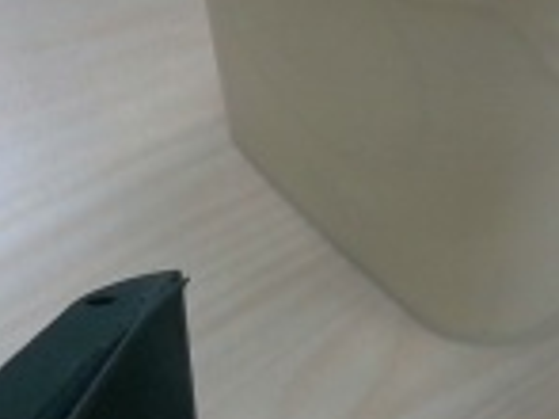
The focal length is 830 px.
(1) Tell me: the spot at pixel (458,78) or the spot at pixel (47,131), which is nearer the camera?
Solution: The spot at pixel (458,78)
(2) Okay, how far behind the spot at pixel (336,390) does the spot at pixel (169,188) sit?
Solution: 5.7 cm
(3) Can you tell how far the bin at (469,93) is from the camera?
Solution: 17.2 cm
